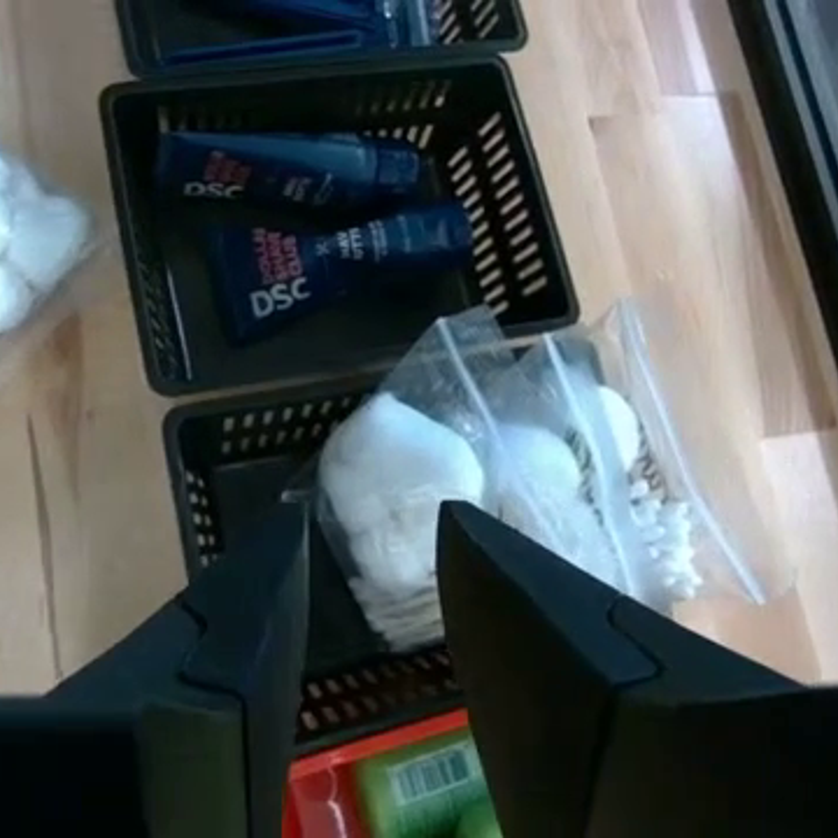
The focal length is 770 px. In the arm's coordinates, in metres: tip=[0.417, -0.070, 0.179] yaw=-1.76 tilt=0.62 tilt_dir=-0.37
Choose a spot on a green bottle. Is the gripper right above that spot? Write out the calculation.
Green bottle: at (424, 780)
Where the gripper would land: (276, 587)
Error right in the image ≈ 0.049 m
Error up in the image ≈ -0.063 m
Image right, in the arm's axes = (cos(yaw), sin(yaw)) = (cos(-1.76), sin(-1.76)) = (-0.188, -0.982)
Image up, in the arm's axes = (-sin(yaw), cos(yaw)) = (0.982, -0.188)
Move = error right × image right + error up × image up = 0.049 × (-0.188, -0.982) + (-0.063) × (0.982, -0.188) = (-0.071, -0.036) m
Goal = tip + move = (0.417, -0.070) + (-0.071, -0.036) = (0.346, -0.106) m
Length of the move = √((-0.071)² + (-0.036)²) = 0.080 m
Lined up (within 0.02 m)? 0.080 ≥ 0.02, so no
